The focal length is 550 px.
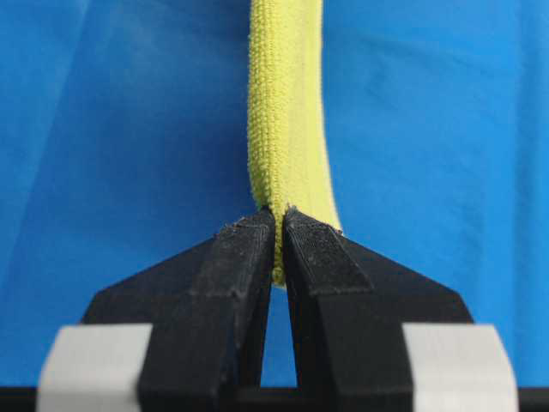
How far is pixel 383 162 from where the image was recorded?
0.316 metres

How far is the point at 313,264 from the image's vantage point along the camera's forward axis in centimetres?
10.0

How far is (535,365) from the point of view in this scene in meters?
0.292

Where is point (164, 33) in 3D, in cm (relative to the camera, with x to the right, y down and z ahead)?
(-6.1, -10.2, 32.9)

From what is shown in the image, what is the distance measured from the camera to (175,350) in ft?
0.231

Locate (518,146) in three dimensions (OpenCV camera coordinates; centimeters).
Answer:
(15.1, -3.3, 32.4)

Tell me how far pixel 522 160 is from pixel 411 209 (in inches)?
2.97

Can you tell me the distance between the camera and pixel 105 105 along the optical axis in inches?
12.44

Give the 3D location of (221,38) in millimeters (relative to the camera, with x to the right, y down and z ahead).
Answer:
(-26, -99, 328)

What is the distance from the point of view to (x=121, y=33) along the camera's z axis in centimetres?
32.8

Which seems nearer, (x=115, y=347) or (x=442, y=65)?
(x=115, y=347)

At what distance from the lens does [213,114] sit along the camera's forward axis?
31.6 cm

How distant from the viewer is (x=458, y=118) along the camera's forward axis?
0.326 m

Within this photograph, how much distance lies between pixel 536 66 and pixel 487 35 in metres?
0.036

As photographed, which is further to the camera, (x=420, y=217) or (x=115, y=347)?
(x=420, y=217)

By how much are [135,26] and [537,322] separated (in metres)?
0.286

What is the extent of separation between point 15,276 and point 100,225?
51mm

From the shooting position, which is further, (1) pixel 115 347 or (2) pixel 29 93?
(2) pixel 29 93

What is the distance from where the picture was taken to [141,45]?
32.7cm

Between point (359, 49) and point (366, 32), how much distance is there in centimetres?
1.3

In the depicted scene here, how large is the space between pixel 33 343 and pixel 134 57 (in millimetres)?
170
